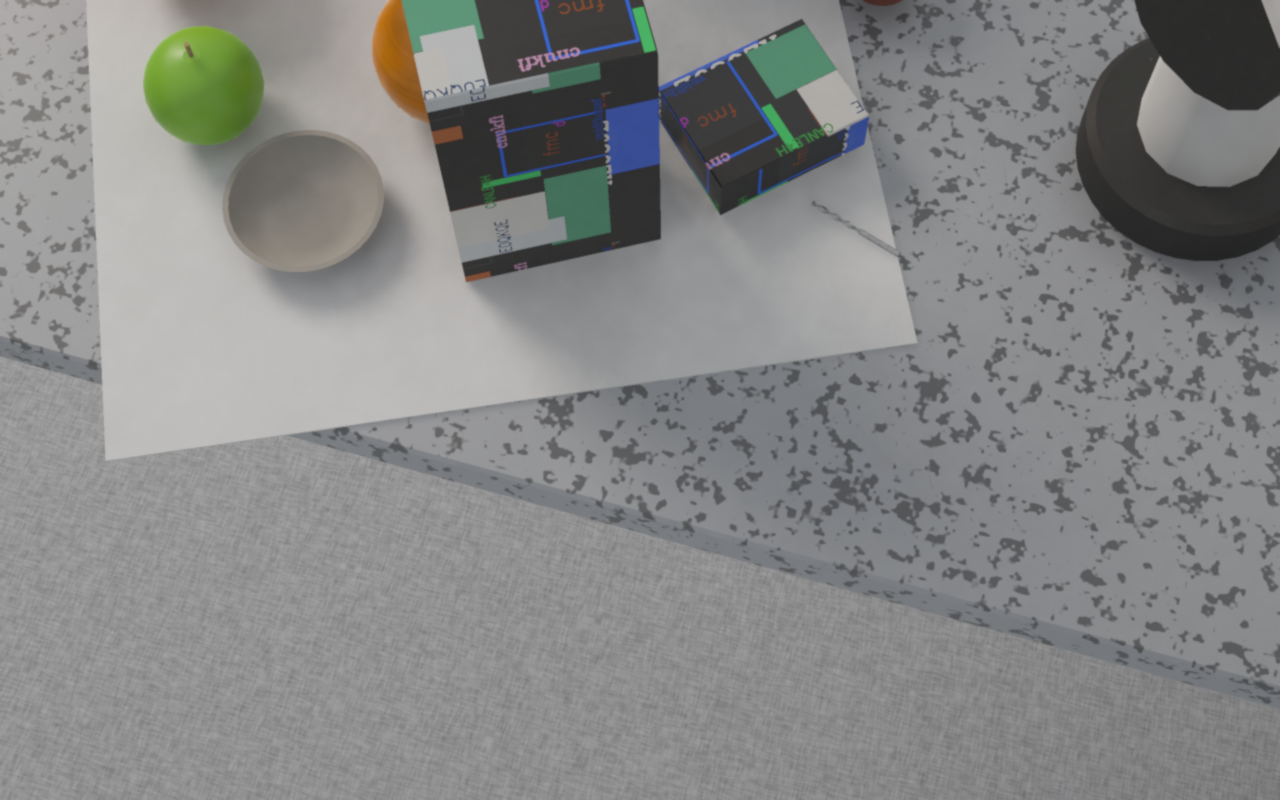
Range to the box at (762, 116) (inches)? A rough figure will do. roughly 38 inches
Which is the more distant of the surface at (931, 768) and the bowl at (303, 201)? the surface at (931, 768)
How far from the camera would you say the surface at (650, 5) is (inches)? A rough figure will do. roughly 40 inches
Let me know the depth of the surface at (416, 307). I need it in inches. A rough figure will do. roughly 37 inches
Work out whether the surface at (948, 95) or the surface at (840, 767) is the more distant one. the surface at (840, 767)
How much distance separates the camera from the surface at (365, 79) (inches)? A rough figure will do. roughly 40 inches
In this image, is the surface at (343, 171) over 88 inches away from the camera? Yes or no? no
